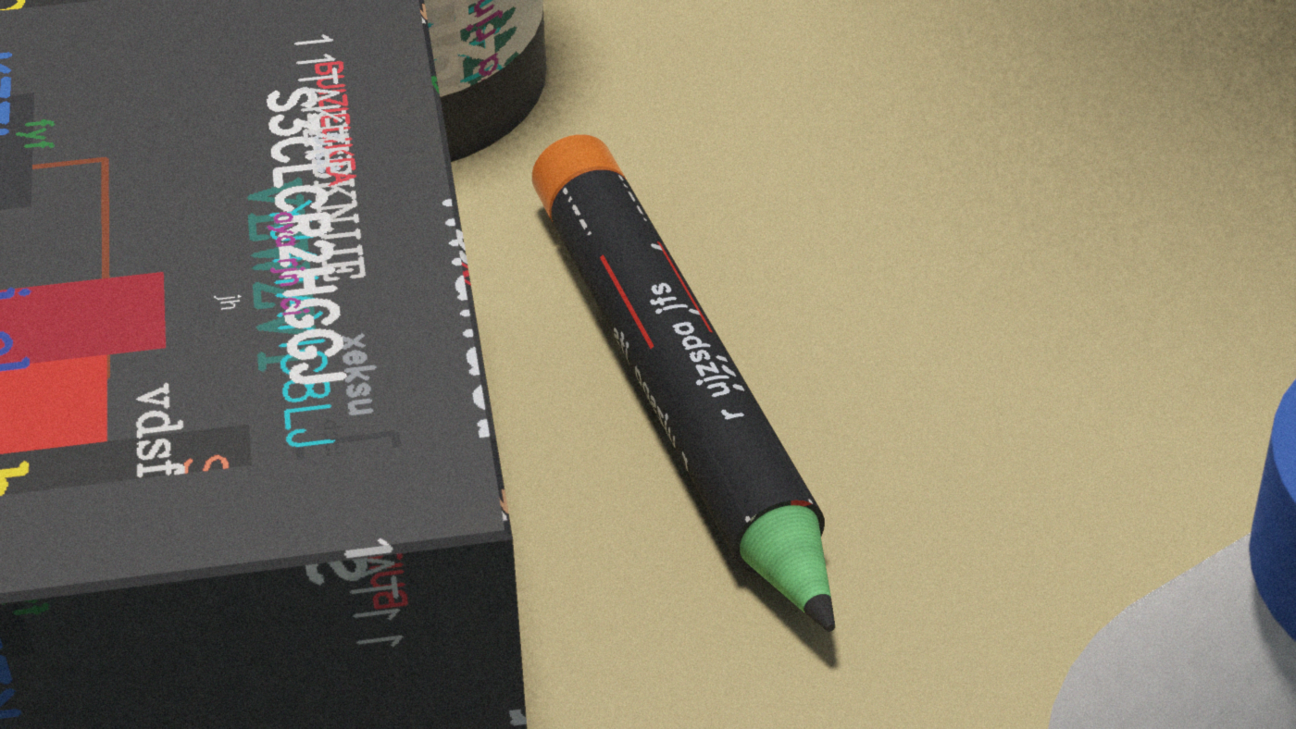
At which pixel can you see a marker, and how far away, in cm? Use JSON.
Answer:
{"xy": [687, 373], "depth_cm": 39.6}

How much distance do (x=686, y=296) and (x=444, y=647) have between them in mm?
128

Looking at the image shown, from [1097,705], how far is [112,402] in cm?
12.7

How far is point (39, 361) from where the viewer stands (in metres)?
0.305

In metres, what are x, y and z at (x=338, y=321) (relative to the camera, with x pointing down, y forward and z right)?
(-0.005, 0.310, -0.037)

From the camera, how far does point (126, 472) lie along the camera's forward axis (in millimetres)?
291

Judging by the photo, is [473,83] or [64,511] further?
[473,83]

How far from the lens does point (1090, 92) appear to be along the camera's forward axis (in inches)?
18.57

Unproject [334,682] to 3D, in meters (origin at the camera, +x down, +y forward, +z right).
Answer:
(0.037, 0.295, -0.036)

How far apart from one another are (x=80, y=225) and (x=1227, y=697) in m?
0.169

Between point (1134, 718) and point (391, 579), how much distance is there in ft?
0.307

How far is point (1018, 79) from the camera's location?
47.5 cm

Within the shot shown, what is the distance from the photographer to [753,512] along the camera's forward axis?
375 mm

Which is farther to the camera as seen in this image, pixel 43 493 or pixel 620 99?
pixel 620 99

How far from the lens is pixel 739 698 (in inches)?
14.45

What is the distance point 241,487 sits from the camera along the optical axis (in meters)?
0.289

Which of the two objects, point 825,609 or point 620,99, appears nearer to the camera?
point 825,609

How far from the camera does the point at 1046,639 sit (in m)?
0.374
